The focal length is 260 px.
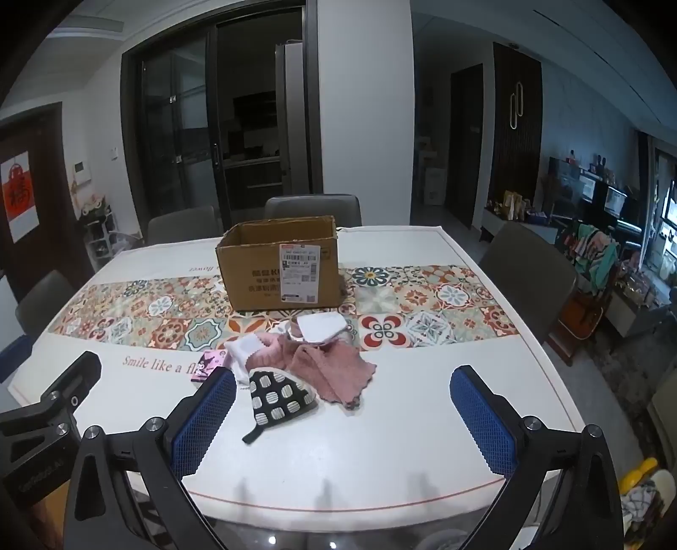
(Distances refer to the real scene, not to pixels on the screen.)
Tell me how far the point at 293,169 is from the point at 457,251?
139.8cm

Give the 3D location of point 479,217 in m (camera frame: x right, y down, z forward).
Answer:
(1.553, -0.838, 2.592)

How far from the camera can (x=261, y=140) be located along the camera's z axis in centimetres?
321.6

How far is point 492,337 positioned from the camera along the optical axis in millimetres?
444

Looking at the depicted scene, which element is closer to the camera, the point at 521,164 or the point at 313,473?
the point at 313,473

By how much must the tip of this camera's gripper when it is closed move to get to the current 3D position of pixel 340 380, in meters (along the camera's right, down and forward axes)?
(-0.003, 0.090, 0.226)

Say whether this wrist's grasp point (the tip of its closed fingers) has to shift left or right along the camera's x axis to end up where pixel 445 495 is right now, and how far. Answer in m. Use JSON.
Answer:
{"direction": "right", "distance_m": 0.124}

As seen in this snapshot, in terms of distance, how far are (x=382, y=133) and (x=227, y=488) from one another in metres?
1.738

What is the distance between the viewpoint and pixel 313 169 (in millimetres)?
1530

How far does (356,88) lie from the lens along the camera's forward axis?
1.224 metres

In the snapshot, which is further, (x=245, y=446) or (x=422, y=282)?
(x=422, y=282)

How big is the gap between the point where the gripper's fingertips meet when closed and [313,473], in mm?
235

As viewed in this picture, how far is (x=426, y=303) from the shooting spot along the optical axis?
0.540 meters

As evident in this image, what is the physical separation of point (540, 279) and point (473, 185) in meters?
2.690

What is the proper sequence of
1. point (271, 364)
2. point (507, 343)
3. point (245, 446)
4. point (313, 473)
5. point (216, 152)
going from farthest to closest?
point (216, 152) > point (507, 343) > point (271, 364) > point (245, 446) > point (313, 473)

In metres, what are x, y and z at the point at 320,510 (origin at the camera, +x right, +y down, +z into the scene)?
(-0.025, 0.254, 0.223)

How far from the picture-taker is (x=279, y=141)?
1650mm

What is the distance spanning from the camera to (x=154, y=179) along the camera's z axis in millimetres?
1550

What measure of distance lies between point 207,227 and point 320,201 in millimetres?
469

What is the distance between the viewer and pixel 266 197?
11.347 ft

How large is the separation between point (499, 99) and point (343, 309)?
2.729 meters

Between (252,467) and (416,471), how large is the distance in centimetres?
20.8

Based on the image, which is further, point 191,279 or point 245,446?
point 191,279

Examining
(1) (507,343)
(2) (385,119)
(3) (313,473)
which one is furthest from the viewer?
(2) (385,119)

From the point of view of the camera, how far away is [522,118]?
1.753 metres

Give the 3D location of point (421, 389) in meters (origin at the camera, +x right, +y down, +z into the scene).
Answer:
(0.120, 0.150, 0.367)

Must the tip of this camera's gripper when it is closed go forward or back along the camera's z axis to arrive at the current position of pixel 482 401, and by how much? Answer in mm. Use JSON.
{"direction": "back", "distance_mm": 53}
